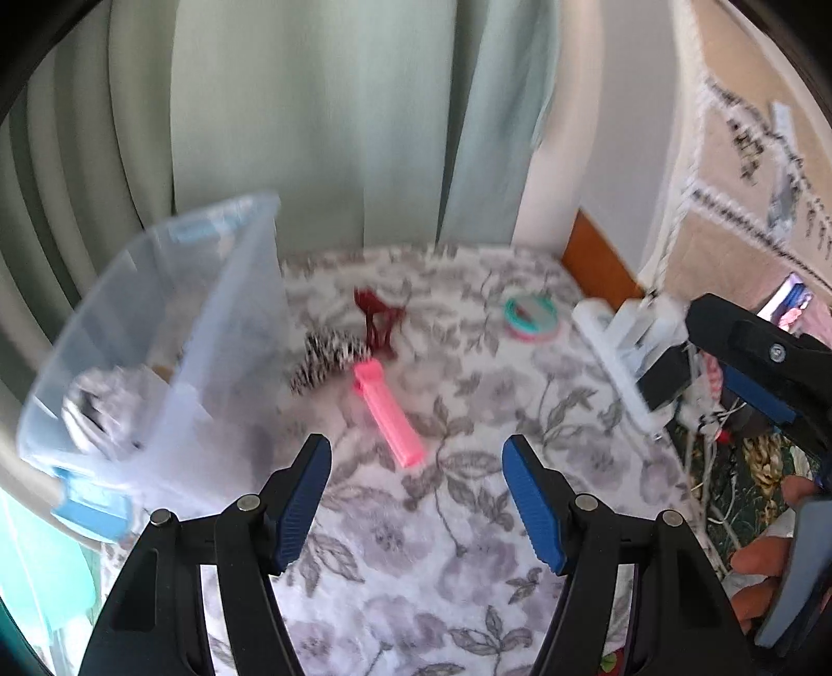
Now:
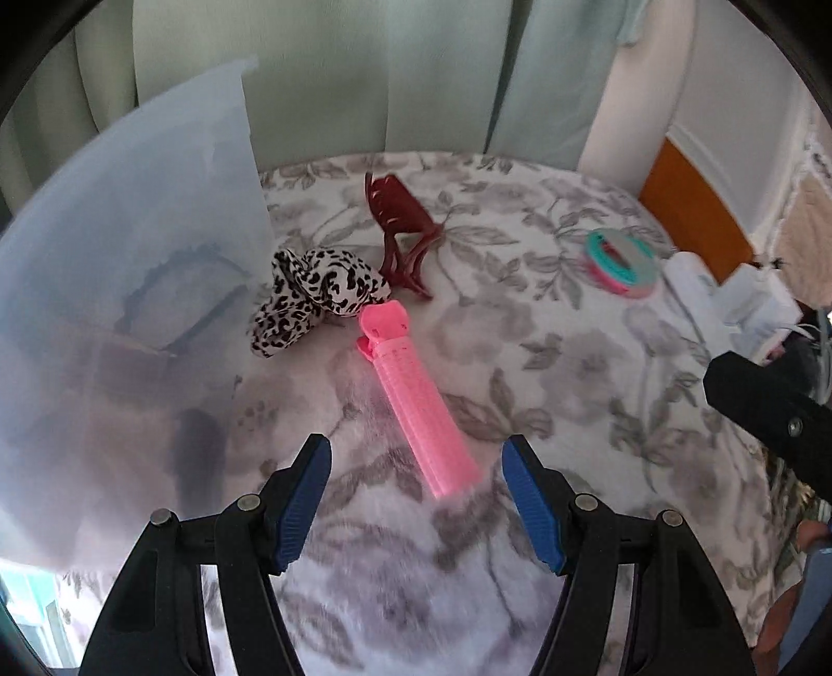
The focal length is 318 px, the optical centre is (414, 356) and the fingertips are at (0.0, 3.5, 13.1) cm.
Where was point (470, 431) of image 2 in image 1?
[421, 432]
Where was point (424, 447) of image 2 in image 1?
[394, 439]
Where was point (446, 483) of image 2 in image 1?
[407, 457]
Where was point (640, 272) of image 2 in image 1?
[541, 325]
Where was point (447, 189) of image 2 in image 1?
[408, 276]
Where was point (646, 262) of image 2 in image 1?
[548, 316]
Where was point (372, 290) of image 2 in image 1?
[360, 353]
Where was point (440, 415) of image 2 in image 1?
[403, 424]
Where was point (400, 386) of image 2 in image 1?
[380, 408]
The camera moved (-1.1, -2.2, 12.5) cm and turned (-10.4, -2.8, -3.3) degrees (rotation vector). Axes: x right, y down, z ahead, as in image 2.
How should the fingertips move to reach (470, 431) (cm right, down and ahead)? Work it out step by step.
Match in image 1: (421, 432)
Lens distortion: small
Without the rotation = (421, 432) rotated by (10.4, 2.8, 3.3) degrees = (434, 374)
Shift in y = 374 − 431 = -57 px
Pixels from centre = 374 − 356 = 18 px
Depth = (focal length × move down − pixels from centre × move ahead) / shift = (318 × (-2.2) − 18 × 12.5) / (-57) = (-699.6 − 225) / (-57) = -924.6 / (-57) = 16.2 cm
Right of the camera ≈ 2.9 cm
Down from the camera ≈ 4.0 cm
From the fingertips = (right, down, depth) − fingertips = (2.9, 4.0, 16.2) − (0.0, 3.5, 13.1) = (2.9, 0.5, 3.1) cm
Between the fingers? no
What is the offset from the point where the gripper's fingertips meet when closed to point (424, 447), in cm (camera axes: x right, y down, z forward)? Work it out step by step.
Match in image 1: (394, 439)
Lens distortion: small
Without the rotation = (394, 439) rotated by (10.4, 2.8, 3.3) degrees = (407, 379)
Shift in y = 379 − 447 = -68 px
Pixels from centre = 379 − 356 = 23 px
Depth = (focal length × move down − pixels from centre × move ahead) / shift = (318 × (-2.2) − 23 × 12.5) / (-68) = (-699.6 − 287.5) / (-68) = -987.1 / (-68) = 14.5 cm
Right of the camera ≈ 0.5 cm
Down from the camera ≈ 4.3 cm
From the fingertips = (right, down, depth) − fingertips = (0.5, 4.3, 14.5) − (0.0, 3.5, 13.1) = (0.5, 0.8, 1.4) cm
Between the fingers? maybe
